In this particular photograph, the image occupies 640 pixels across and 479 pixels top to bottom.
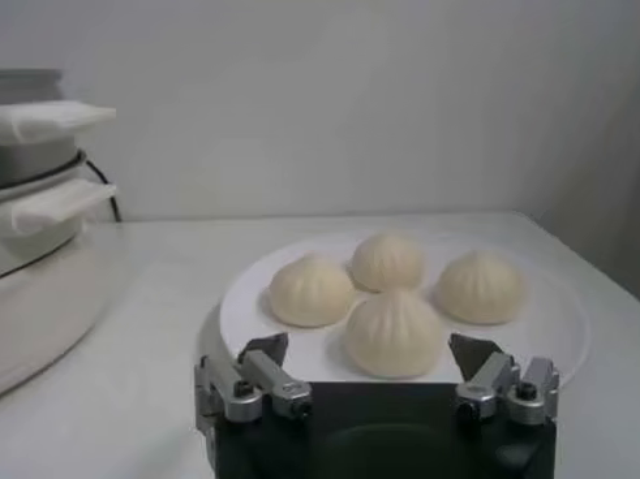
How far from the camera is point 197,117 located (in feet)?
2.037

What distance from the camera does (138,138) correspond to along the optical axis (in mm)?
632

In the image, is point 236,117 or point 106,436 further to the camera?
point 236,117

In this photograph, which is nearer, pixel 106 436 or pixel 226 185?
pixel 106 436

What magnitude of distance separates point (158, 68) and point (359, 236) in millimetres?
360

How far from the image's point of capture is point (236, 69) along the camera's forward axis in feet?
1.954

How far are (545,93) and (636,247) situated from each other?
0.338m

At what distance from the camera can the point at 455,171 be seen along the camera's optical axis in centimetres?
65.1

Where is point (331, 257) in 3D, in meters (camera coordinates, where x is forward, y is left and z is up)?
(0.485, -0.014, -0.020)

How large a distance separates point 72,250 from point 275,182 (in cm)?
33.8

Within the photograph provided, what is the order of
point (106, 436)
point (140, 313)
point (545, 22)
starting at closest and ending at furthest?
point (106, 436)
point (140, 313)
point (545, 22)

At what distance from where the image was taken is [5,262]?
0.305 metres

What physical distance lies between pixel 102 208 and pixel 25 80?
39.4cm

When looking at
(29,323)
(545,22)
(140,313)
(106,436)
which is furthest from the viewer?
(545,22)

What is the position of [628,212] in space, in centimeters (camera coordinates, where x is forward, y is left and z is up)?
(68.2, -52.4, 4.5)

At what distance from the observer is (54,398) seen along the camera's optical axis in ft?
1.064

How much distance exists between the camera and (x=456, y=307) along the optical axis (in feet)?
1.212

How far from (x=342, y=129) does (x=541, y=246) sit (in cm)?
32.2

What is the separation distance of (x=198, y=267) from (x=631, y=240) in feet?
2.337

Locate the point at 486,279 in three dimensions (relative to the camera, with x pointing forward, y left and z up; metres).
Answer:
(0.358, -0.144, -0.034)

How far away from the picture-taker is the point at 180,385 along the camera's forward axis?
33.1 centimetres

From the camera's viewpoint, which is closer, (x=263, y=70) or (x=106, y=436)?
(x=106, y=436)

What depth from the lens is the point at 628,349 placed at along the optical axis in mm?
339
